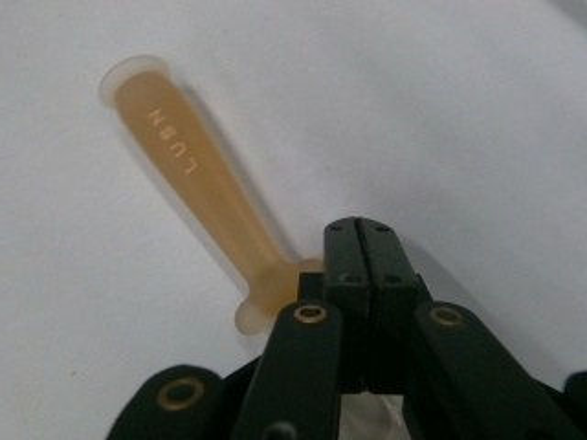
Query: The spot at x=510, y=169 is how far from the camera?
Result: around 10.9 cm
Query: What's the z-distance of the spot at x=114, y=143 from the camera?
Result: around 12.1 cm
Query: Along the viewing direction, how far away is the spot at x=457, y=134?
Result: around 11.3 cm
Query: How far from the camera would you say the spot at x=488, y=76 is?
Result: around 11.5 cm
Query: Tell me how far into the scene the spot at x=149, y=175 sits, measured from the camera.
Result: around 11.5 cm
